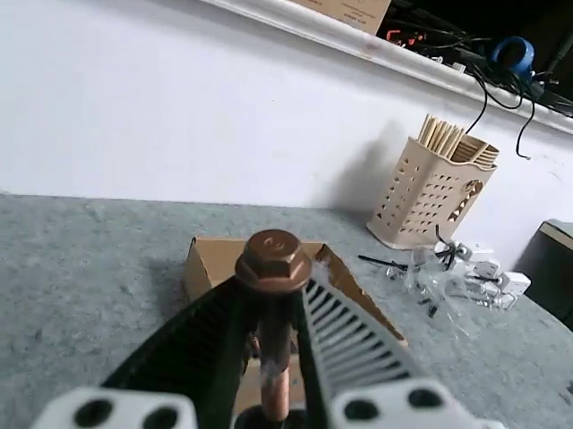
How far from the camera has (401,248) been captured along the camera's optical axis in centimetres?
62.2

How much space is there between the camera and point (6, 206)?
399 millimetres

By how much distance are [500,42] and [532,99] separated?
16.9cm

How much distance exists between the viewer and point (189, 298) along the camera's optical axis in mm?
367

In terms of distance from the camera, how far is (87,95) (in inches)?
16.05

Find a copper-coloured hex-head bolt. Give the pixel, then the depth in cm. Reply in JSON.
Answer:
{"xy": [273, 259], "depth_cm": 10.9}

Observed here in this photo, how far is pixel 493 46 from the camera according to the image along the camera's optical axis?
2.679 feet

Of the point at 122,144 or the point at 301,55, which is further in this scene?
the point at 301,55

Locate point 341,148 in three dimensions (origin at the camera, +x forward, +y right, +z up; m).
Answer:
(0.615, 0.084, 0.101)

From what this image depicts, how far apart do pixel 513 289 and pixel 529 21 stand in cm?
63.8

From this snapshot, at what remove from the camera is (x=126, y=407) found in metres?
0.074

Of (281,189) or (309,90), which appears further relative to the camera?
(281,189)

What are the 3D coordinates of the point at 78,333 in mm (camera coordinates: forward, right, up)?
(300, -154, -88)

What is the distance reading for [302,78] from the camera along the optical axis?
1.697ft

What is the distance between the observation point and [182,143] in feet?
1.589

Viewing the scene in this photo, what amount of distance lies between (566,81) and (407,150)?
64.0 cm

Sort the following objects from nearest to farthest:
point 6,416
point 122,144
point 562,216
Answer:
1. point 6,416
2. point 122,144
3. point 562,216

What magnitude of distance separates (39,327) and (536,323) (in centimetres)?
58.6
